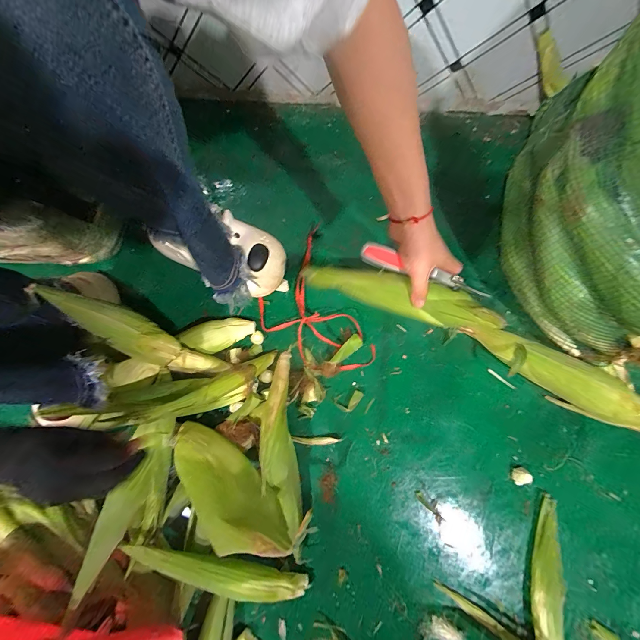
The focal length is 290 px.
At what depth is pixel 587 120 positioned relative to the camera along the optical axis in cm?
35.9

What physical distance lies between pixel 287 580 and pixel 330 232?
1.868ft

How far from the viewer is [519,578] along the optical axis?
452 mm

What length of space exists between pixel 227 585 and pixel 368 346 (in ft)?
1.300

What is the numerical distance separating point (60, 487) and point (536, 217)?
0.659 m

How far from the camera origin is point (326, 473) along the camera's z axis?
0.474m

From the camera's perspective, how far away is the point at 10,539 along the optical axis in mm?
415

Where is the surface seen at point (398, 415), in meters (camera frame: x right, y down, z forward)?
(0.134, 0.164, 0.495)

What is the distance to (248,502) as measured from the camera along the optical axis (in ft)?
1.236

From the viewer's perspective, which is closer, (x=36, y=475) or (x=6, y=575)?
(x=36, y=475)

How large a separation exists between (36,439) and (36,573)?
281 millimetres

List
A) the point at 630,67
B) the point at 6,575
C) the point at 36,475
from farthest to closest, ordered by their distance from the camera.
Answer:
the point at 6,575 → the point at 630,67 → the point at 36,475

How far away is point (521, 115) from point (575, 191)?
36.1 centimetres

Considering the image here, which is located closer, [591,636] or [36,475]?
[36,475]

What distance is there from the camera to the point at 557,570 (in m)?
0.428

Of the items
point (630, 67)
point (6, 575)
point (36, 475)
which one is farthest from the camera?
point (6, 575)

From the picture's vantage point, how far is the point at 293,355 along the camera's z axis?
1.659 ft

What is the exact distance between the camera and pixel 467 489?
47.7 centimetres

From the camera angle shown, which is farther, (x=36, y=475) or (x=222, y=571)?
(x=222, y=571)

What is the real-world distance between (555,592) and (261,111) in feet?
3.187

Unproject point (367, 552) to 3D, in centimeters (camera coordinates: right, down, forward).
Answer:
(7.5, 36.7, 45.7)

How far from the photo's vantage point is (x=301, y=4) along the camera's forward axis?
196 millimetres

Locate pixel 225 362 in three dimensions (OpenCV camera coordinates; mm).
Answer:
(-158, 72, 485)
